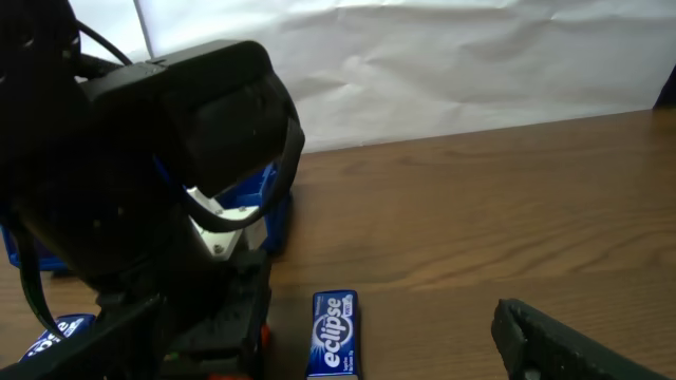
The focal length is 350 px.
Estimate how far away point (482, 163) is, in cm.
50.6
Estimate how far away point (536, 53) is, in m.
0.536
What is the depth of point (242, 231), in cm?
25.1
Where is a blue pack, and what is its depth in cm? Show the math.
Pixel: (334, 348)
Edge pixels: (312, 335), (358, 335)
Size in the image = 358 - 312 = 46 px
Real size ≈ 3.5 cm
Depth = focal length * real size / size in the image = 350 * 3.5 / 46 = 26.6 cm
